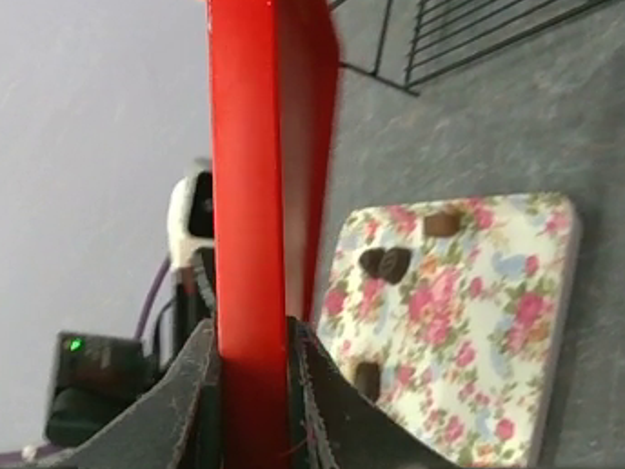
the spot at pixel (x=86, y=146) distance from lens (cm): 86
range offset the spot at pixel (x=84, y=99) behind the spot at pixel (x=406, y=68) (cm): 15
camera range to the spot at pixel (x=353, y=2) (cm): 87
